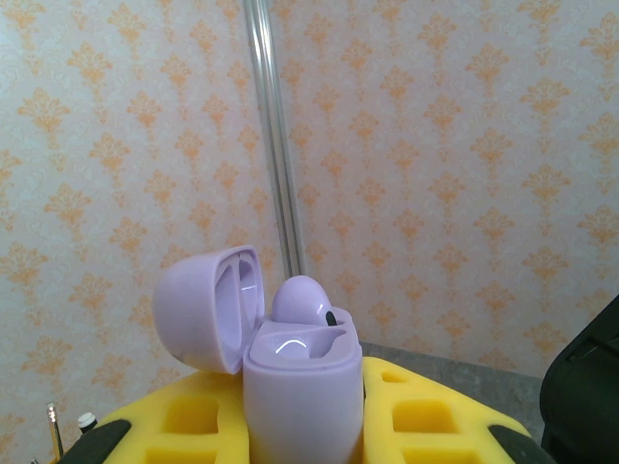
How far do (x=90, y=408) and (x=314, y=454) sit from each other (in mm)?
609

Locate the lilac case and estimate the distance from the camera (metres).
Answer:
(302, 398), 0.061 metres

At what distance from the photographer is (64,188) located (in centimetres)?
51.4

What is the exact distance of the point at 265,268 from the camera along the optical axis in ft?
2.719

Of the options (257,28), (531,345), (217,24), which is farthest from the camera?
(257,28)

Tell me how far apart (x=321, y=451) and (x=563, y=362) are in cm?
14.5

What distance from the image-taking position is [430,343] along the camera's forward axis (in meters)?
0.745

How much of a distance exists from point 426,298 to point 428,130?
0.300 m

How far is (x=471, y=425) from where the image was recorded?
0.211 feet

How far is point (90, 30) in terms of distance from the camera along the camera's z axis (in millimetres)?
536

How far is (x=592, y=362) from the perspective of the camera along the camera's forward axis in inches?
6.04

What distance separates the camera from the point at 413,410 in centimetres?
7.3

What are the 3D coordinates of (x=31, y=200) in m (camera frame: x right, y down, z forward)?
(-0.347, -0.039, 0.483)

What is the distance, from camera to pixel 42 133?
49.1 cm

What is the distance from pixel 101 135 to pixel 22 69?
115mm

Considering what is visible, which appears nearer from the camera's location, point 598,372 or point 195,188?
point 598,372

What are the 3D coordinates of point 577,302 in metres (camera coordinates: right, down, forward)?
(0.399, 0.105, 0.589)

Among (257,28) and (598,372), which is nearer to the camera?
(598,372)
